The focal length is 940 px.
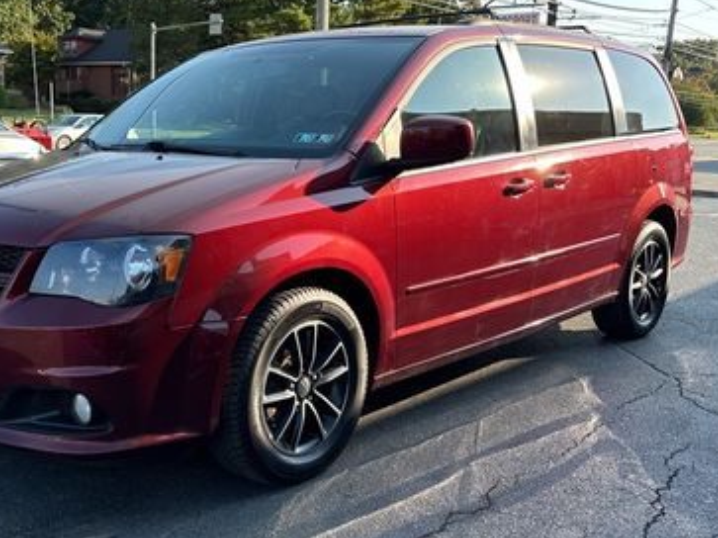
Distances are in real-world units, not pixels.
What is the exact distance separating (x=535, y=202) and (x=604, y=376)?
4.22 feet

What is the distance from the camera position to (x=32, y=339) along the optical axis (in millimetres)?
3091

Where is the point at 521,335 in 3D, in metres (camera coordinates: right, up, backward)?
(0.85, -0.35, -5.04)

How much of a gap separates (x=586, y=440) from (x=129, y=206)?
2438mm

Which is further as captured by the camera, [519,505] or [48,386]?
[519,505]

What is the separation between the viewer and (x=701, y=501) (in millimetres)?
3864

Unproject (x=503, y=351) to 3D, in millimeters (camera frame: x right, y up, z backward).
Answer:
(894, -515, -5960)

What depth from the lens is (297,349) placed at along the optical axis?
12.0 ft

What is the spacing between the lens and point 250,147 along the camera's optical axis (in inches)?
159

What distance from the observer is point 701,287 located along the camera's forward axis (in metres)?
8.51

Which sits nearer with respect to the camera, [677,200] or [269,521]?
[269,521]

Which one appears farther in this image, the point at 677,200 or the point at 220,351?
the point at 677,200

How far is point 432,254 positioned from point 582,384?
5.35 feet

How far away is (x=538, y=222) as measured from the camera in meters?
4.91

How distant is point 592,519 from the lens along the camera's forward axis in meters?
3.64

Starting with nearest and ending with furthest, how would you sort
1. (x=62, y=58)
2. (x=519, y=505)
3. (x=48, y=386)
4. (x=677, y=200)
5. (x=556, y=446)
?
1. (x=48, y=386)
2. (x=519, y=505)
3. (x=556, y=446)
4. (x=677, y=200)
5. (x=62, y=58)

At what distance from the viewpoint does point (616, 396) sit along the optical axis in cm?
519

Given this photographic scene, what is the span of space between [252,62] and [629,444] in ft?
8.54

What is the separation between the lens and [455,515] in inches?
142

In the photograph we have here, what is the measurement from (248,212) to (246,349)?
1.64 ft

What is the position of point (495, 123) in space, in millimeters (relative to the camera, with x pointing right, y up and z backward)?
(664, 714, -4711)

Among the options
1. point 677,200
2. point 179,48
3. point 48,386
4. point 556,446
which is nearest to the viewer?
point 48,386

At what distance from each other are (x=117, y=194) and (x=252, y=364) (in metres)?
0.82
